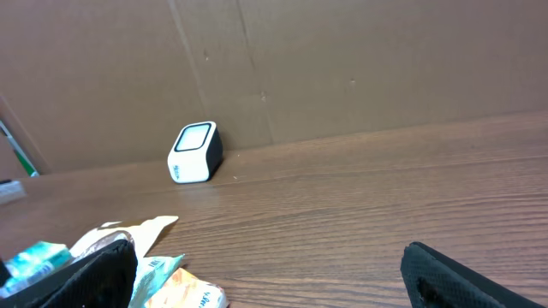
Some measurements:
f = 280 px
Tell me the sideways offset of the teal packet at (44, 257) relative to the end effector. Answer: 30.2 cm to the left
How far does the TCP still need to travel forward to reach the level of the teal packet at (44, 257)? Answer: About 20.0 cm
